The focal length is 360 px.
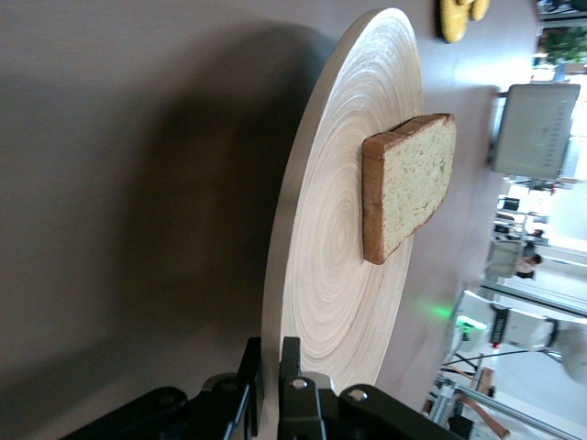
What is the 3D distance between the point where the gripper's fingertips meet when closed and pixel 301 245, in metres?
0.070

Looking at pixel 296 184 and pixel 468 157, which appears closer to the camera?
pixel 296 184

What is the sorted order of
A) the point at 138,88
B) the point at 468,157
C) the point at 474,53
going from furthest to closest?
the point at 468,157, the point at 474,53, the point at 138,88

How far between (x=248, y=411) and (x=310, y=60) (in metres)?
0.211

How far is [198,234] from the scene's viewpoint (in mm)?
188

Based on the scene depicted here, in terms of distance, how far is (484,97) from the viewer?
81.1 centimetres

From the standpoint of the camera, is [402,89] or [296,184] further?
[402,89]

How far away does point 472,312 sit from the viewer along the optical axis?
3.667 feet

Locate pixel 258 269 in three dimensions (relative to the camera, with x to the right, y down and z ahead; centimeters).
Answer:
(-2.6, 3.1, 23.8)

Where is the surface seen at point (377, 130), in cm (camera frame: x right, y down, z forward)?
(5.7, -6.6, 25.0)

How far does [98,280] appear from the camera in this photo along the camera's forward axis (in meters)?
0.148

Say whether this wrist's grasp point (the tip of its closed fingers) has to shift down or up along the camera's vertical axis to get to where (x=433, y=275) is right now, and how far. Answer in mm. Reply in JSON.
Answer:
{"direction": "down", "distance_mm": 44}

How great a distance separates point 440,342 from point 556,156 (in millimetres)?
606

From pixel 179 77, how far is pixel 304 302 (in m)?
0.150

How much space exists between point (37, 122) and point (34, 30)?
28 millimetres

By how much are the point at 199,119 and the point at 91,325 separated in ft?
0.344

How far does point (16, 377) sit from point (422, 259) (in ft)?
1.939

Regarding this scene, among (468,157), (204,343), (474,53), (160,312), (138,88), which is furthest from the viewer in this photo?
(468,157)

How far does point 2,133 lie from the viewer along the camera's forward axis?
11.2cm

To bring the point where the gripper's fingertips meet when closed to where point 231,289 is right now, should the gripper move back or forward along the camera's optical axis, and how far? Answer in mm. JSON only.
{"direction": "forward", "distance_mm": 56}

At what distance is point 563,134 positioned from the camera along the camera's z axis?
0.917 m

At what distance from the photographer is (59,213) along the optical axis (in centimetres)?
13.0

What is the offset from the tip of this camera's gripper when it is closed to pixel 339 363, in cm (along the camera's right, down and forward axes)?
(4.4, 4.7, 11.3)

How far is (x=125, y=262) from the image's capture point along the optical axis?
15.6 cm

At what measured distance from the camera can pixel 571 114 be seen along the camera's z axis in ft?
2.939

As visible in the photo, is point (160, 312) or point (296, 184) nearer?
point (296, 184)

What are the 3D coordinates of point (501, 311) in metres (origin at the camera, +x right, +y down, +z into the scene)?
(0.639, 0.272, 1.100)
